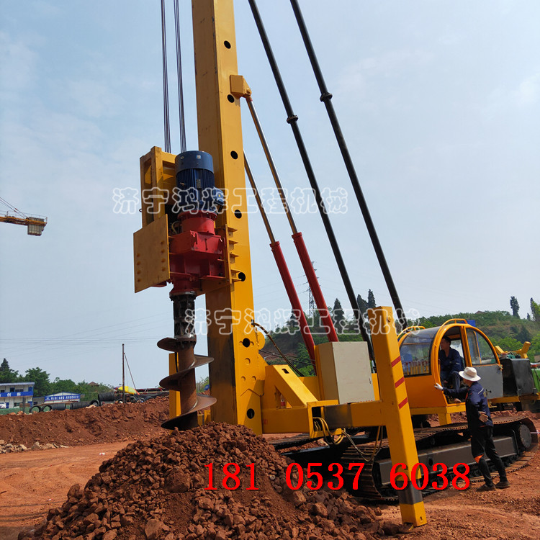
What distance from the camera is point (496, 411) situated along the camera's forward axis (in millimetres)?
8703

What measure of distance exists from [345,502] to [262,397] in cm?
142

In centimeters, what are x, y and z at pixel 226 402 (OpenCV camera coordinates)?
(-47, 144, 511)

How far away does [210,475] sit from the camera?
3922mm

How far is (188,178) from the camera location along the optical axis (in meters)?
5.22

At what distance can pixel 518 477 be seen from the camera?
23.1ft

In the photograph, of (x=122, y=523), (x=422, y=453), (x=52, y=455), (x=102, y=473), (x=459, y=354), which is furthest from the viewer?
(x=52, y=455)

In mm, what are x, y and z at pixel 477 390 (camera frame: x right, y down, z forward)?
(2852, 1662, 6477)

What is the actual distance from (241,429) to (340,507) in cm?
115

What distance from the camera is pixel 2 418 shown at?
20062mm

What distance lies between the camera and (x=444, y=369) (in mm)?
7449

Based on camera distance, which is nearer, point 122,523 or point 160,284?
point 122,523

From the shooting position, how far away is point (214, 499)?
12.2ft

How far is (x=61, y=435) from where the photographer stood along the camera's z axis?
19.3m

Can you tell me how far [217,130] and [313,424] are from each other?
3.62 meters

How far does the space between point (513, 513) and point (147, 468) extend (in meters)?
3.64

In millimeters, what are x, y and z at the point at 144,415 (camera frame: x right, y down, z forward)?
(-5859, 6799, 21922)

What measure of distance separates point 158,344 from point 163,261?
1062 millimetres

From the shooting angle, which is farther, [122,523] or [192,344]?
[192,344]

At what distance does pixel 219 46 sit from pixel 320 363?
424 centimetres

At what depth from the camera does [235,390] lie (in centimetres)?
505

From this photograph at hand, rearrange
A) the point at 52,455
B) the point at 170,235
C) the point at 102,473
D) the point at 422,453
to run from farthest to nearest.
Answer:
the point at 52,455, the point at 422,453, the point at 170,235, the point at 102,473

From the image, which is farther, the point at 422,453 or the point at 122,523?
the point at 422,453
